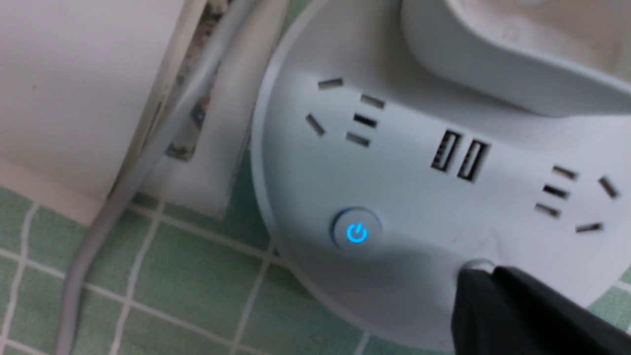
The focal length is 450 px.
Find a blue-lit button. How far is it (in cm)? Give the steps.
Pixel: (356, 228)
Opposite edges: (331, 229), (381, 229)
Size in the image = 381 - 331 = 50 px
Actual size ~ 1.6 cm
Depth = focal length * actual size / size in the image = 450 * 1.6 / 50 = 14.4 cm
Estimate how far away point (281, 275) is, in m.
0.176
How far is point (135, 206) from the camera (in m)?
0.175
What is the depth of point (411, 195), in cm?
14.2
